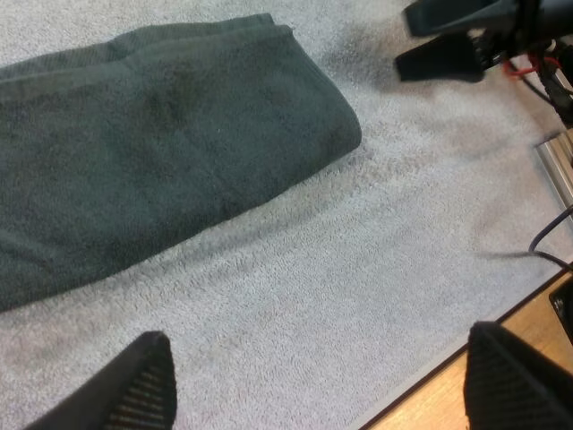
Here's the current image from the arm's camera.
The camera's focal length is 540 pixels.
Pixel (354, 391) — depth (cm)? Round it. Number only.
38
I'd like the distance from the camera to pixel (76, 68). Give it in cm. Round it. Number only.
36
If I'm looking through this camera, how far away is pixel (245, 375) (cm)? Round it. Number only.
35
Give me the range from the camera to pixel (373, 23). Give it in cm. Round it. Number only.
53
